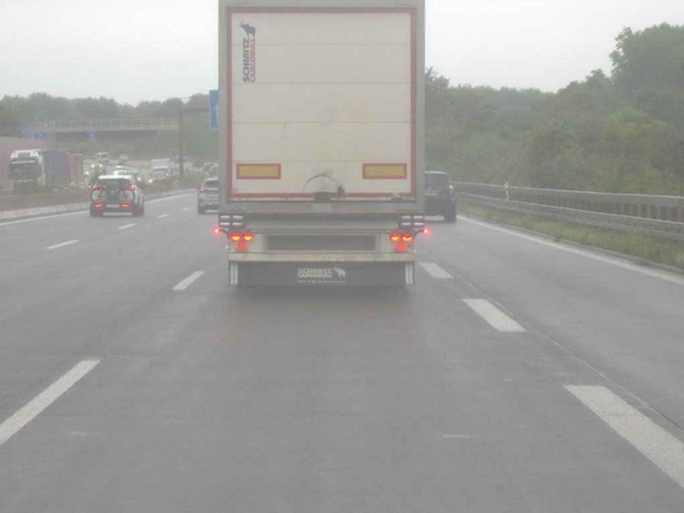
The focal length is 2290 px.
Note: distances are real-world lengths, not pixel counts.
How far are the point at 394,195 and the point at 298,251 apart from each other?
1.34 meters

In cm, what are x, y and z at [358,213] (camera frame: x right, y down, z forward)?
(20, -52, 2775)

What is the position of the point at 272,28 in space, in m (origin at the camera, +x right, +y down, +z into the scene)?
(-0.84, -2.75, 27.66)

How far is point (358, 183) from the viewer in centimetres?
2779

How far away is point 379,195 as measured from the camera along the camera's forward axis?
2777cm

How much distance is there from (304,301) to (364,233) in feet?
3.60

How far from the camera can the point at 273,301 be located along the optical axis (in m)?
27.8

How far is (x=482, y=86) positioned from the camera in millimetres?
27669

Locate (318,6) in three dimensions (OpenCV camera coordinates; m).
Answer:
(-0.28, -3.01, 27.66)

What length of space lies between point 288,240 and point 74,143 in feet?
9.34

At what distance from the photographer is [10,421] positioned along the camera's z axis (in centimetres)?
1445

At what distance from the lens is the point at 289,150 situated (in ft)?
91.0

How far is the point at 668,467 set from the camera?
12.2 m

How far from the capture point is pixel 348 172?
2778cm

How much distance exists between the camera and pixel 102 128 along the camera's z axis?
90.5ft
